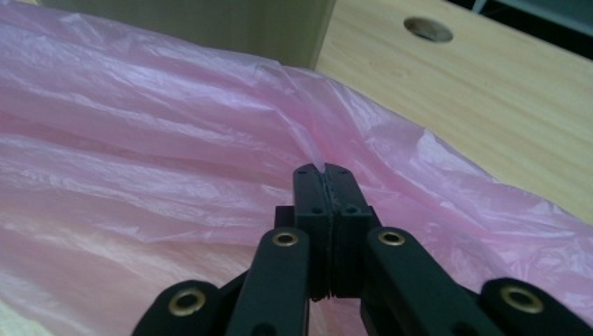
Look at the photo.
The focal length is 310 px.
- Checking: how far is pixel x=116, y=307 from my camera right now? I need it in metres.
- 0.114 m.
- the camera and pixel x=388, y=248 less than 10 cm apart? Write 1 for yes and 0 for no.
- 1
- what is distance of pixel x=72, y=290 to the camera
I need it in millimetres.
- I'd say 115 mm.
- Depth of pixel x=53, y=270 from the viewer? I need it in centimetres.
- Roughly 11.9 cm from the viewpoint.
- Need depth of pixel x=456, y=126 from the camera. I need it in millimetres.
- Roughly 206 mm.
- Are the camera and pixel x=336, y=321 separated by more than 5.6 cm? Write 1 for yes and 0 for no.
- 1
